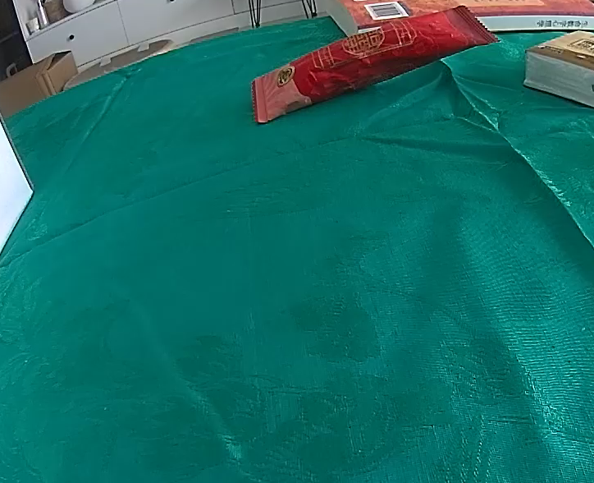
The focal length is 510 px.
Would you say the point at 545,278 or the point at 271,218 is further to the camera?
the point at 271,218

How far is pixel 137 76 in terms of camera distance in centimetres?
40.6

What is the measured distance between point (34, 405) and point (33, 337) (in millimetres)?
35

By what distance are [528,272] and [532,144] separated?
84 mm

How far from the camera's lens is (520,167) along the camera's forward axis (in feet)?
0.63

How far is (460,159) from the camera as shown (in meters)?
0.20

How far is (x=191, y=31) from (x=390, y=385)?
8.818ft

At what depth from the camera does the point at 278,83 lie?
271mm

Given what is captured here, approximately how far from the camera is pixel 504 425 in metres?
0.11

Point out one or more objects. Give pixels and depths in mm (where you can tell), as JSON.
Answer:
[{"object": "orange book", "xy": [466, 0]}, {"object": "small wrapped tissue pack", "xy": [589, 66], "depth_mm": 223}, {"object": "green tablecloth", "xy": [400, 333], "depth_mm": 139}, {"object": "red snack packet", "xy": [363, 62], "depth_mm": 256}]

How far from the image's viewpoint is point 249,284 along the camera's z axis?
0.556 ft

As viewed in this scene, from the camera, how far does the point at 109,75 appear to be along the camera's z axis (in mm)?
440

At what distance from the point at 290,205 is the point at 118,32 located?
273.6cm

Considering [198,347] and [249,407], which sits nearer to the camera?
[249,407]

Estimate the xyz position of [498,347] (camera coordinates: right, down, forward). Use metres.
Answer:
(0.055, 0.028, 0.128)

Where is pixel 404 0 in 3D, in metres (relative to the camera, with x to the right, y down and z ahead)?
(0.067, -0.189, 0.355)

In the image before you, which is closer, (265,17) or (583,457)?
(583,457)

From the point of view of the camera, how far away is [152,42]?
2.51m
